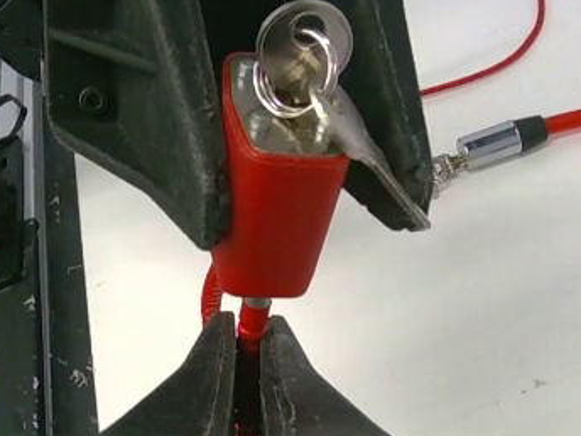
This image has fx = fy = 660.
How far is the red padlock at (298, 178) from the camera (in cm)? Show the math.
True span ≈ 1.7 cm
Edge pixels: (231, 174), (342, 181)
Span in the image = √((342 - 231)² + (181 - 174)²) = 111 px
Distance from the camera = focal length · true span / span in the image = 660 · 1.7 / 111 = 10.1 cm
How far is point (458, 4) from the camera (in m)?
0.610
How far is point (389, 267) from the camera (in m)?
0.451
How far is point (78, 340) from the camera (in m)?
0.502
